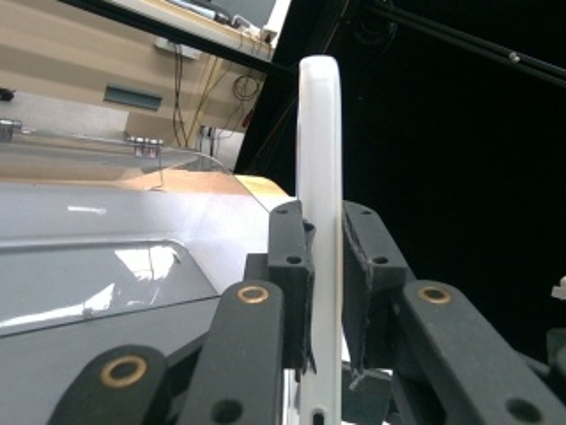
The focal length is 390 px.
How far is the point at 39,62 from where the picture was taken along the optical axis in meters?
1.195

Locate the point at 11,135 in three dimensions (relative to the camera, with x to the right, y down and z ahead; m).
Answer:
(-0.177, -0.050, 0.247)

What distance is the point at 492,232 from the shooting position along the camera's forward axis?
3.743 feet

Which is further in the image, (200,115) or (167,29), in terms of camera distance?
(200,115)

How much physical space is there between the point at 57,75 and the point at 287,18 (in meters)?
0.786

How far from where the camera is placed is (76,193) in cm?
38.0

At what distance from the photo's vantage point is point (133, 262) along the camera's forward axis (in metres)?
0.333

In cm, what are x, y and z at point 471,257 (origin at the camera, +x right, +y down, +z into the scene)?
(58.2, 13.9, 118.4)

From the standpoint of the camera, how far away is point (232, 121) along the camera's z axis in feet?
5.719

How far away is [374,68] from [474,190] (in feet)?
1.940

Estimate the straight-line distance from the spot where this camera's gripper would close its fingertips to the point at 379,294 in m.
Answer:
0.038

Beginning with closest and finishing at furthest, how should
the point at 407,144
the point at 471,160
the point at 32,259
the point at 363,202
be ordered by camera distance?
the point at 32,259 → the point at 471,160 → the point at 407,144 → the point at 363,202

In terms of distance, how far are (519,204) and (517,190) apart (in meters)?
0.041

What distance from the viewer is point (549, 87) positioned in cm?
102.2

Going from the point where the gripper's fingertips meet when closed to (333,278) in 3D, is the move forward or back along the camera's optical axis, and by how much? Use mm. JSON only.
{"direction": "back", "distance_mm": 18}

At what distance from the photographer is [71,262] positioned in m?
0.303

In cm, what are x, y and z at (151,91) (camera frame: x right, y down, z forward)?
(-49.8, -45.8, 144.4)

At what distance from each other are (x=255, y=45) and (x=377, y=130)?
0.614 m

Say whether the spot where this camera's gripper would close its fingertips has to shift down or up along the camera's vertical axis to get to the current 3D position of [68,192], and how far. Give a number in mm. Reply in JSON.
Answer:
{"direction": "up", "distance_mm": 28}

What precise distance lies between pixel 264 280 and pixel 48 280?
10.31 inches

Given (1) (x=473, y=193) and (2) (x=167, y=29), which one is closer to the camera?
(2) (x=167, y=29)

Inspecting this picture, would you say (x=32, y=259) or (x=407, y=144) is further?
(x=407, y=144)

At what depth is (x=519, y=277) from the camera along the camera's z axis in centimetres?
109.4

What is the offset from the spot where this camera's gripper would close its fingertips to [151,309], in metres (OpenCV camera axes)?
(-0.112, 0.068, 0.185)

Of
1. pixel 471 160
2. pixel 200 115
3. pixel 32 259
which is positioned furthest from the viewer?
pixel 200 115

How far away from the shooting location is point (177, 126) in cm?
160.9

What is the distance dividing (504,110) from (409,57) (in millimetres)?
385
